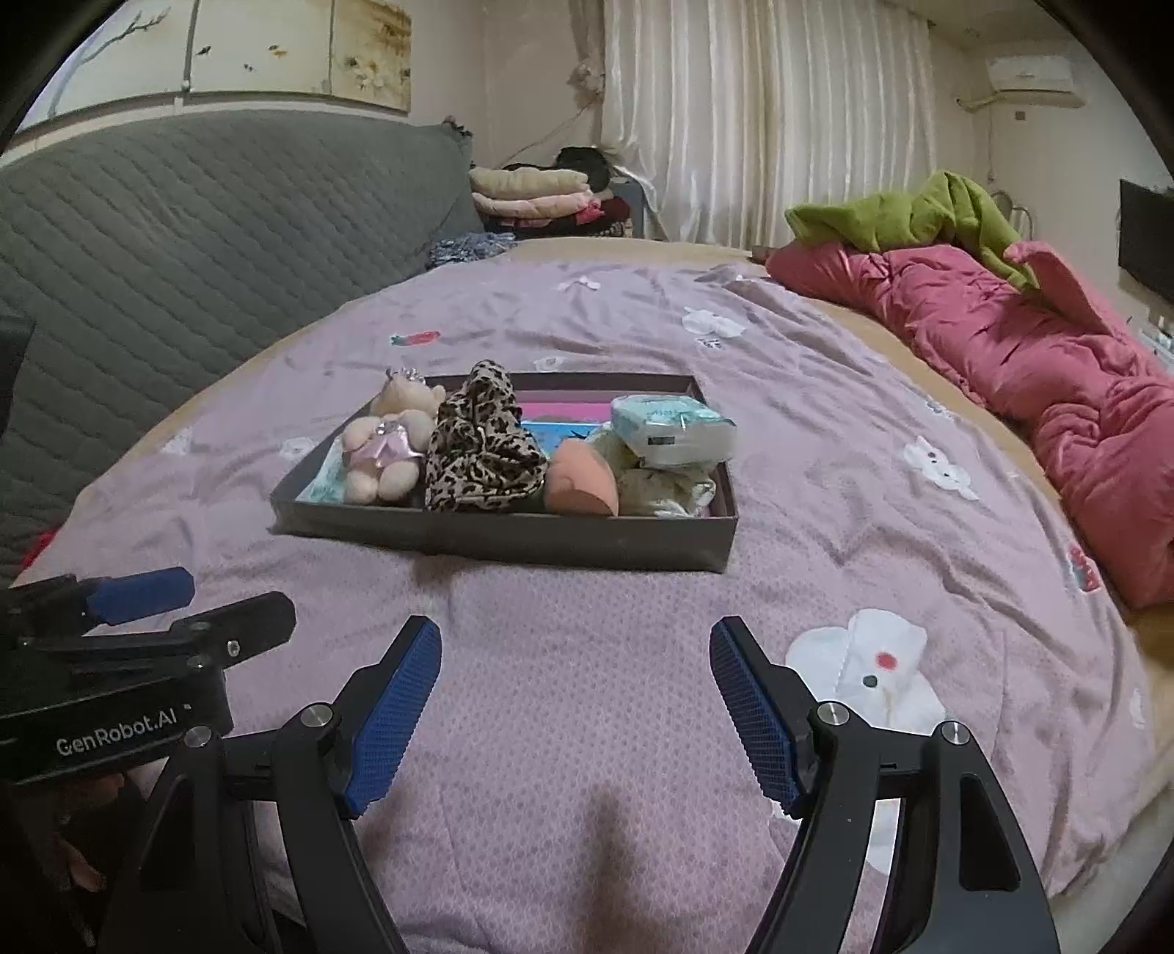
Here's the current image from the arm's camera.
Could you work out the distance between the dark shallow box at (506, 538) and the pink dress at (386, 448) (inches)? Around 3.8 inches.
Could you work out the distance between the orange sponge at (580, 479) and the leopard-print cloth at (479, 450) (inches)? Around 2.3 inches.
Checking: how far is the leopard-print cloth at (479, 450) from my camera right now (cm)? Around 24.6 centimetres.
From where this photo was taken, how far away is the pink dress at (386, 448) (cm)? Around 26.0 centimetres.
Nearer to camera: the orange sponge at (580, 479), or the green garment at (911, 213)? The orange sponge.
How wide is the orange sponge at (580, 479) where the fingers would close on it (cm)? Around 3.6 centimetres.
